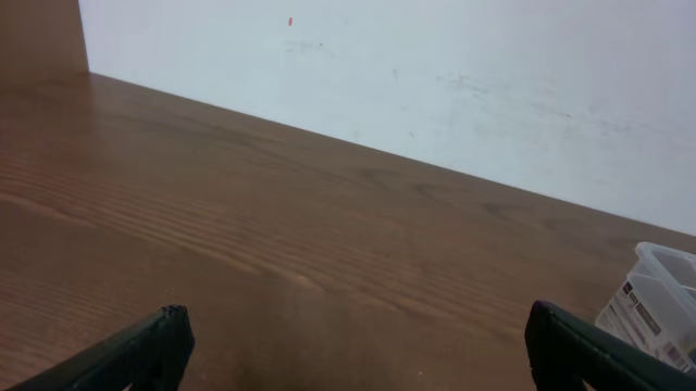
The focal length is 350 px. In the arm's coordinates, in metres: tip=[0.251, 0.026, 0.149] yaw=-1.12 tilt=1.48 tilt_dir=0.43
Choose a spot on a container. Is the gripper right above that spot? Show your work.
Container: at (660, 295)
Where the gripper would land: below the image
Offset right in the image ≈ 0.282 m
Offset up in the image ≈ 0.141 m
Image right, in the arm's axes = (cos(yaw), sin(yaw)) = (cos(-1.12), sin(-1.12)) = (0.436, -0.900)
Image up, in the arm's axes = (-sin(yaw), cos(yaw)) = (0.900, 0.436)
Move = offset right × image right + offset up × image up = 0.282 × (0.436, -0.900) + 0.141 × (0.900, 0.436) = (0.250, -0.192) m
Goal = tip + move = (0.251, 0.026) + (0.250, -0.192) = (0.501, -0.166) m
Distance to move = √(0.250² + (-0.192)²) = 0.315 m
Lined up (within 0.02 m)? 0.315 ≥ 0.02, so no
